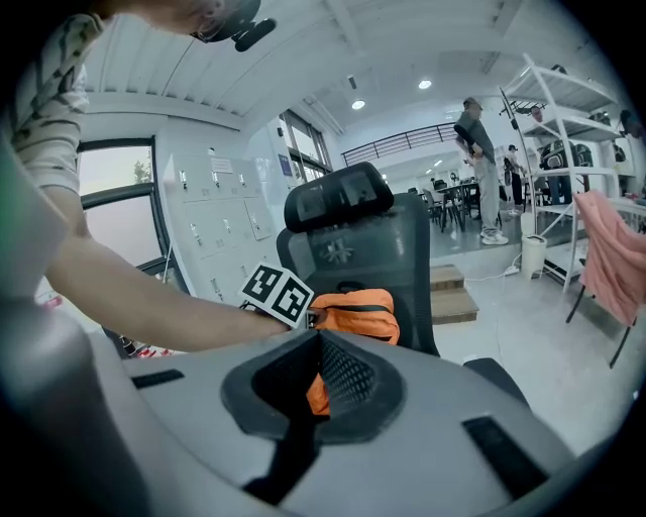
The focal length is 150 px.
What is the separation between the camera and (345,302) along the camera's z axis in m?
0.368

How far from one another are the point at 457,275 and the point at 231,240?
6.762 feet

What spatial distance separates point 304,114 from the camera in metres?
3.655

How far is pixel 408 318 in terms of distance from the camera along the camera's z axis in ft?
1.280

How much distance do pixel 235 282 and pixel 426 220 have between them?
1355mm

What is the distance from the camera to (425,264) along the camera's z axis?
1.246 ft

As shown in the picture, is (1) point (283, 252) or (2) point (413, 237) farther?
(1) point (283, 252)

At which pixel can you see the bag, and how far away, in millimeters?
[356,311], 359 millimeters

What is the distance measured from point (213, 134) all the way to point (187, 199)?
136.7cm

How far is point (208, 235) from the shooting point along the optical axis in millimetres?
1043

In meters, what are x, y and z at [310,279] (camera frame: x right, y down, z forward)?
(-0.039, 0.079, 0.536)

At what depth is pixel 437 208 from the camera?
7.909 ft

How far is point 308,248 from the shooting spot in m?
0.537

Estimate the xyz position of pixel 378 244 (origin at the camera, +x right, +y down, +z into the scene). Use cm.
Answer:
(17.0, -3.6, 44.3)

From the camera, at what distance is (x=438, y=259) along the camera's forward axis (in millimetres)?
1440

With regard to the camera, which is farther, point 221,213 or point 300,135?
point 300,135

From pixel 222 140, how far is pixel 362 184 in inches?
91.18

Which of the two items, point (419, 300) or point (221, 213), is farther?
point (221, 213)
